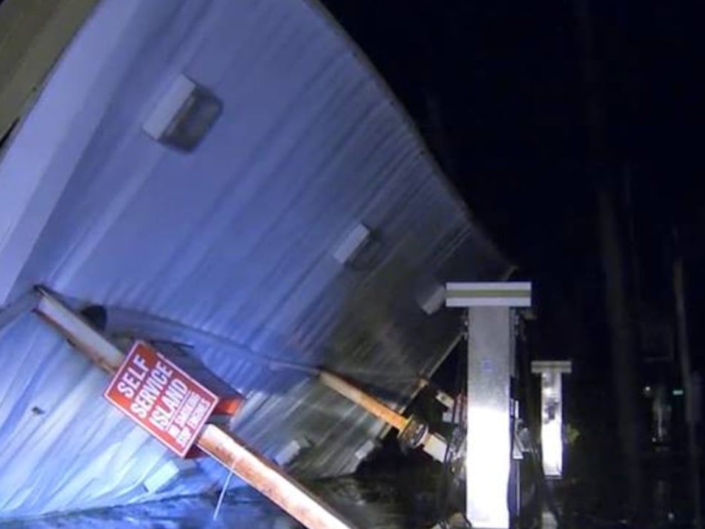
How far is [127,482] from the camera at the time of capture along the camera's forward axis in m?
18.0

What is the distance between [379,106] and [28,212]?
486 centimetres

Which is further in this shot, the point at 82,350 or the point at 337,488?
the point at 337,488

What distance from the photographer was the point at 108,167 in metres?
10.7

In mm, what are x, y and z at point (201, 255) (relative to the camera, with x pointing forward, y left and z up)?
(13115, 1395, 81)

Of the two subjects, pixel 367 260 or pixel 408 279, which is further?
pixel 408 279

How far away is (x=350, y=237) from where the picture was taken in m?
16.5

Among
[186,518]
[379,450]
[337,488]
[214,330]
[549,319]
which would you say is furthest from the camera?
[549,319]

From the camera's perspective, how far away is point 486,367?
13364mm

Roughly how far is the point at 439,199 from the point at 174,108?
8182mm

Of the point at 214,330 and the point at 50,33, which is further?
the point at 214,330

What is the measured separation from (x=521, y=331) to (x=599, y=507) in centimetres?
384

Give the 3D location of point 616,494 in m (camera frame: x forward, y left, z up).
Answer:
(22.96, -4.28, -3.73)

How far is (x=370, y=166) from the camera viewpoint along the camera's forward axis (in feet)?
50.2

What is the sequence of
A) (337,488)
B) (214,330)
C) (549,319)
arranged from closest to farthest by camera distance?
(214,330) → (337,488) → (549,319)

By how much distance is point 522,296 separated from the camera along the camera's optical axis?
13319 mm

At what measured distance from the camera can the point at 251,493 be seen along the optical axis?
23.4 metres

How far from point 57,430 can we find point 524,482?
518 cm

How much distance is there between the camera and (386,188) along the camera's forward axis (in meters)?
16.3

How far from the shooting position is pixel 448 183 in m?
18.2

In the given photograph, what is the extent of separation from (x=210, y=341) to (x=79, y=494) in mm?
3334

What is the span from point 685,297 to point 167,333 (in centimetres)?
4869

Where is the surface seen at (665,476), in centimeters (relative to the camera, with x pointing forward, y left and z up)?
(2855, -632, -427)
